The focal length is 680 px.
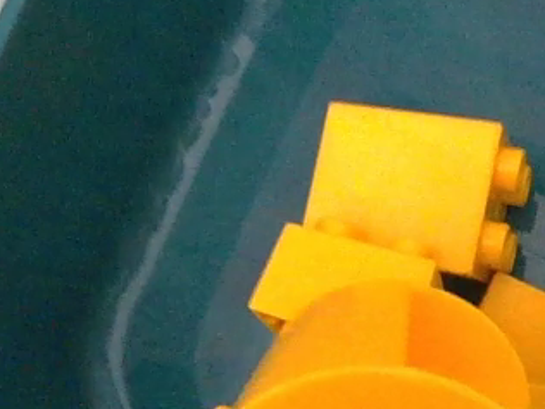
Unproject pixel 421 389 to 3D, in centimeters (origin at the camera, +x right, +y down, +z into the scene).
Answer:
(1.3, 1.6, 5.8)

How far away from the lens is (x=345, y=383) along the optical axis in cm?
5.9

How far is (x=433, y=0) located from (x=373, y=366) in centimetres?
14.4

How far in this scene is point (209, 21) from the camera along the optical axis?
0.629ft

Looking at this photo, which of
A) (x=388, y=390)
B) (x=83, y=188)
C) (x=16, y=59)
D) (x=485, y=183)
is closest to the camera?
(x=388, y=390)

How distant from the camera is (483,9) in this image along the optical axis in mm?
174

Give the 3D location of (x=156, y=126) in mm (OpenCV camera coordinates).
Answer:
(-31, -21, 191)

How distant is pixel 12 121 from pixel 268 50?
2.90 inches

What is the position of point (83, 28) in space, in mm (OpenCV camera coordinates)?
(-43, -41, 165)

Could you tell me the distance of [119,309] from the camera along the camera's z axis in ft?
0.652

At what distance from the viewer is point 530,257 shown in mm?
157

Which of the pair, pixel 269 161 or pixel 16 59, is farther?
pixel 269 161

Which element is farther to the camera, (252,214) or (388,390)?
(252,214)

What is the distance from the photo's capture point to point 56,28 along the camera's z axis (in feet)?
0.524

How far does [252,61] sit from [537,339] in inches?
4.40

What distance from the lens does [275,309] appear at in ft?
0.422

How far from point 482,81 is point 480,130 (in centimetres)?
4.1

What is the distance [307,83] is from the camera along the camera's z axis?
0.627 ft

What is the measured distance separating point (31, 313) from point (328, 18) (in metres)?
0.112

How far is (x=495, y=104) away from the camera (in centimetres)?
16.8

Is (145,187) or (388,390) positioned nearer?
(388,390)

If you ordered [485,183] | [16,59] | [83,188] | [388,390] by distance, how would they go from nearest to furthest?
[388,390], [485,183], [16,59], [83,188]

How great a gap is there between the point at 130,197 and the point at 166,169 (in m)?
0.013
